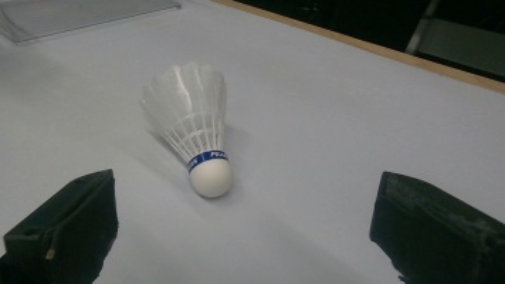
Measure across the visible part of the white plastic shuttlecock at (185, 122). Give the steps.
True size ≈ 7.0 cm
Opposite edges: (181, 68), (189, 175)
Size in pixels = √((189 - 181)² + (175 - 68)²) = 107 px
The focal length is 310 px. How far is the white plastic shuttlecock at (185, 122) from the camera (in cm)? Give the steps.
Depth = focal length × true size / size in pixels = 310 × 7.0 / 107 = 20.3 cm
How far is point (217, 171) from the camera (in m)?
0.181
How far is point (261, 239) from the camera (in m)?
0.176
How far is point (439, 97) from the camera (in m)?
0.305
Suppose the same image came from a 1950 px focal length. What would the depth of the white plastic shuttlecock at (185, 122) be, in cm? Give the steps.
Depth = focal length × true size / size in pixels = 1950 × 7.0 / 107 = 127.6 cm
